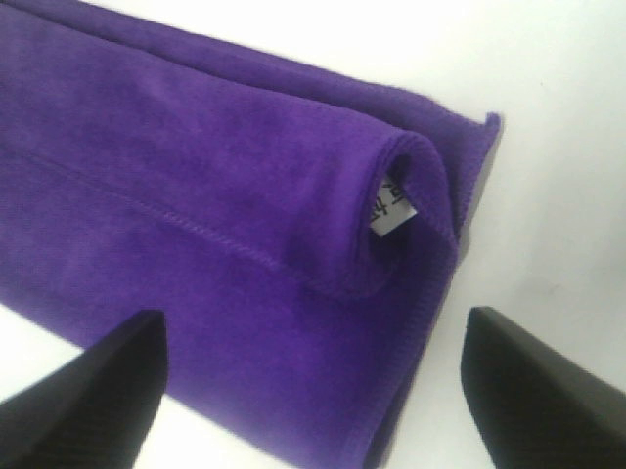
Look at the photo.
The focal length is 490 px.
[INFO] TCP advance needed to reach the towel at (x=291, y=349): 51 millimetres
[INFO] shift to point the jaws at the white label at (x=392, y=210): Right 26 millimetres, up 19 millimetres
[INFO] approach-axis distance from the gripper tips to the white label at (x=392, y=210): 43 millimetres
